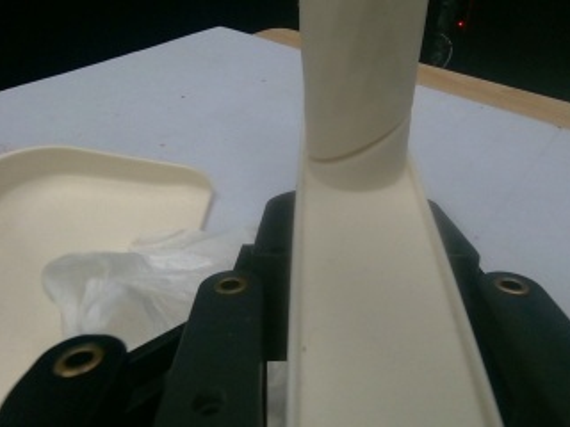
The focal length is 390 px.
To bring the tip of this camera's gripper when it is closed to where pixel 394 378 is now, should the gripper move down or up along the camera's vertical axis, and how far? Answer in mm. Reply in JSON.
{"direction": "down", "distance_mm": 19}

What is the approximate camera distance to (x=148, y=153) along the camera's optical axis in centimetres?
26.3

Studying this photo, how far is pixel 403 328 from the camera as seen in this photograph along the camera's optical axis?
0.217 ft

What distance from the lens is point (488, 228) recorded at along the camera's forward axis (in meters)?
0.194

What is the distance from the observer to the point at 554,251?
179 mm

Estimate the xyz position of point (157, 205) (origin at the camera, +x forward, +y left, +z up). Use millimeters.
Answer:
(221, 70, 4)

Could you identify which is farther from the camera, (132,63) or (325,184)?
(132,63)

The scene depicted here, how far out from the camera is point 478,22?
1.590 meters

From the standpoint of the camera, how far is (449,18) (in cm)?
163.2

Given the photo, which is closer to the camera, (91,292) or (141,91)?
(91,292)

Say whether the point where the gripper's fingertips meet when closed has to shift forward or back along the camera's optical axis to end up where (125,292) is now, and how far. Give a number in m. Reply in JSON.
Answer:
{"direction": "forward", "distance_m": 0.058}

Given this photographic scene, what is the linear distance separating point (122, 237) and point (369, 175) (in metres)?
0.151

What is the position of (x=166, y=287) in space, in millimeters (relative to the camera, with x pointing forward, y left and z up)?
(172, 51, -32)

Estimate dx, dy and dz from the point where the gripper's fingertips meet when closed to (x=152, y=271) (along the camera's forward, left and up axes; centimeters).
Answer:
(6.6, 7.7, -1.9)

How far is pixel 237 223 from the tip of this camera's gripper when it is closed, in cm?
10.5

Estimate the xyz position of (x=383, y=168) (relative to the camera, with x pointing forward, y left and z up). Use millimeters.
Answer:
(97, -25, 12)

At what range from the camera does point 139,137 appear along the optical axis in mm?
281

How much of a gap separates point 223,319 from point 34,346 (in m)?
0.135

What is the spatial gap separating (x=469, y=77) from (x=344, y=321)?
15.86 inches

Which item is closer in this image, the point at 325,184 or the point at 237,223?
the point at 325,184

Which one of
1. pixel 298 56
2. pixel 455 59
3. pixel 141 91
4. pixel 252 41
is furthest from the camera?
pixel 455 59

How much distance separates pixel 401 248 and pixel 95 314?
0.445ft

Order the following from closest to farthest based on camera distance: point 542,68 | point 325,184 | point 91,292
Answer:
point 325,184, point 91,292, point 542,68

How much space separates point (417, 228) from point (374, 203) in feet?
0.042

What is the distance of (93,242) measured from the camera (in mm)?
201

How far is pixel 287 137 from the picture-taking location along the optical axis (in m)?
0.273

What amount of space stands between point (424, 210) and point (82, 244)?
0.173 meters
